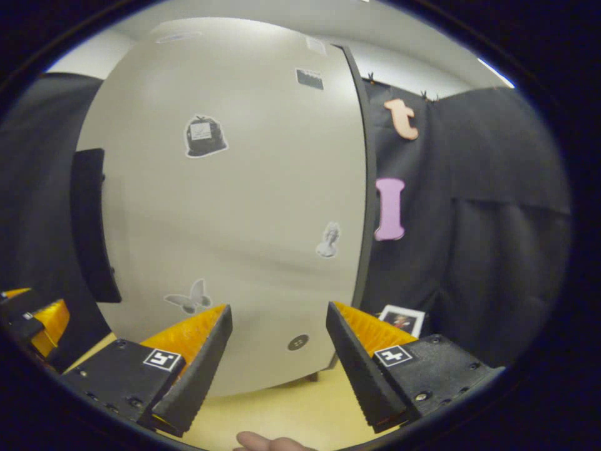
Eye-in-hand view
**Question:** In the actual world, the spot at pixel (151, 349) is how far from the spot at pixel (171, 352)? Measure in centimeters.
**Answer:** Somewhere around 1 cm.

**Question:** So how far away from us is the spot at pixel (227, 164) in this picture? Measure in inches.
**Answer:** Maybe 7 in.

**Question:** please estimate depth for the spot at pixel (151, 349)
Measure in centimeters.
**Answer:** Around 6 cm.

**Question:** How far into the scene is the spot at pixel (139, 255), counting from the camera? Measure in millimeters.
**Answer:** Around 138 mm.

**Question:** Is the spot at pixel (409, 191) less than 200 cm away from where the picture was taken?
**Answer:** yes

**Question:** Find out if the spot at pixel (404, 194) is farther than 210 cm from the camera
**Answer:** no

